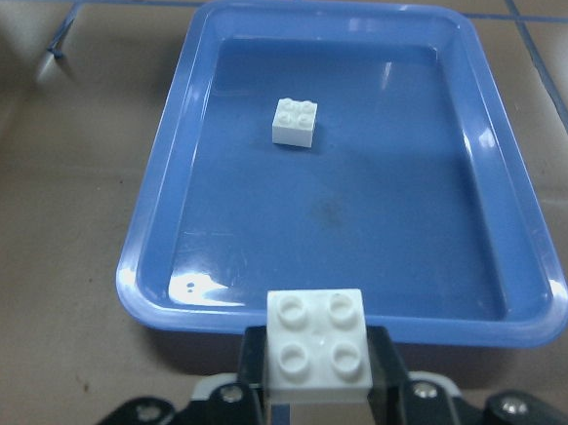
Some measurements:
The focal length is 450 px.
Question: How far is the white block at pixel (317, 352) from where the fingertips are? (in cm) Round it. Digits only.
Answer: 2

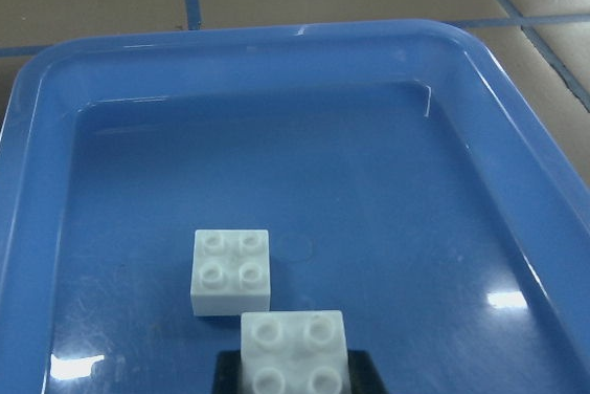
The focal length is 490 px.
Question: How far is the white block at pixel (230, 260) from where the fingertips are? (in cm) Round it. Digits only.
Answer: 6

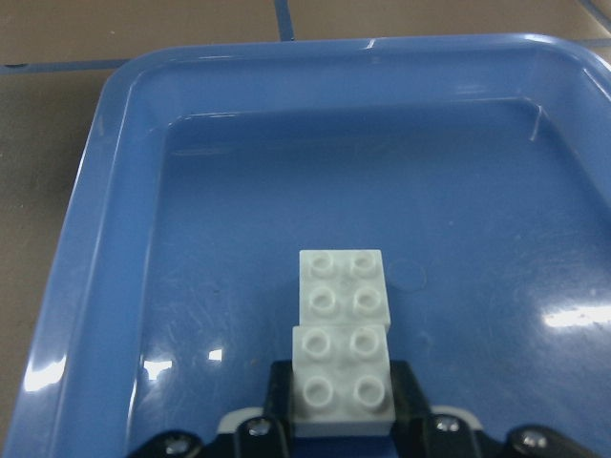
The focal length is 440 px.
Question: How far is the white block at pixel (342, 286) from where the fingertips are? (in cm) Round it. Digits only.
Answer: 4

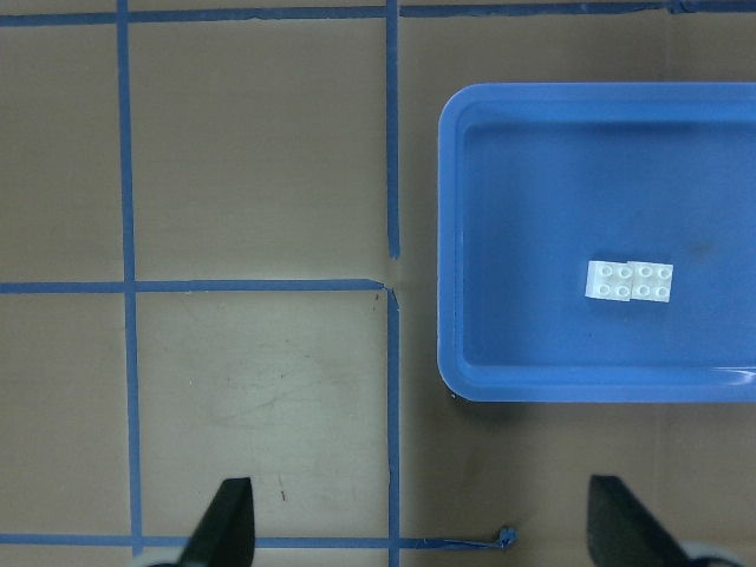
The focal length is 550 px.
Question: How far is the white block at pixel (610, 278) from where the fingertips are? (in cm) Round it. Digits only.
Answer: 36

